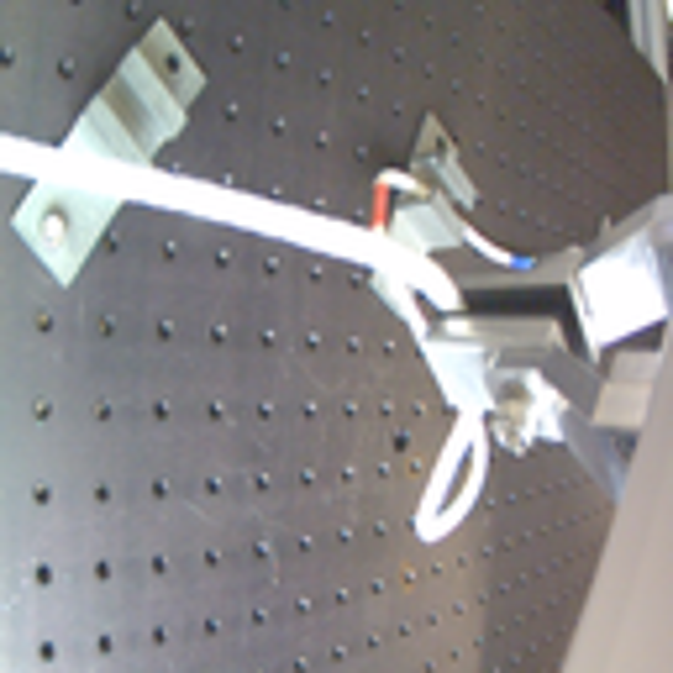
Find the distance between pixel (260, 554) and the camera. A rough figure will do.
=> 10 inches from the camera.
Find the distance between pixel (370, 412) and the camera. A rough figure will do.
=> 11 inches from the camera.
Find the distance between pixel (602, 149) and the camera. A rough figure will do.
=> 18 inches from the camera.
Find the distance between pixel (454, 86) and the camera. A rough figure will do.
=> 13 inches from the camera.
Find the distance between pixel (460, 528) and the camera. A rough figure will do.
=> 13 inches from the camera.
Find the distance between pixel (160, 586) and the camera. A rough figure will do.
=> 9 inches from the camera.
